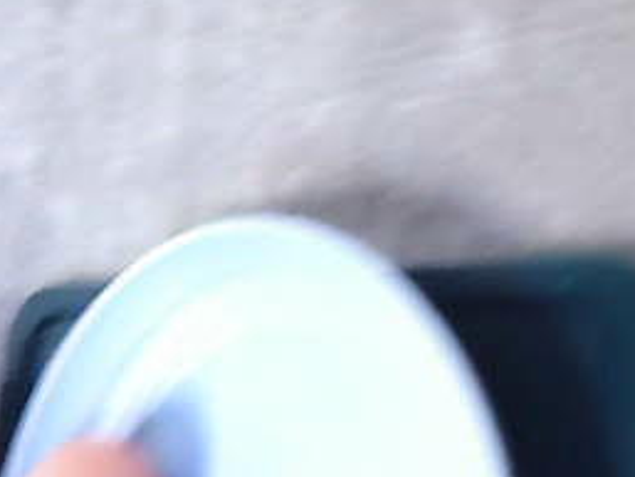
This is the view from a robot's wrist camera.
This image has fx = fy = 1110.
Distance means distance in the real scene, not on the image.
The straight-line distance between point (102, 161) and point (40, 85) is six centimetres.
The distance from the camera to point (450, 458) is twenty-six centimetres.
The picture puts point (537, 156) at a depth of twenty-eight centimetres.
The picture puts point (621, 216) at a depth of twenty-six centimetres.
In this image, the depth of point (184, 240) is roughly thirty-two centimetres.
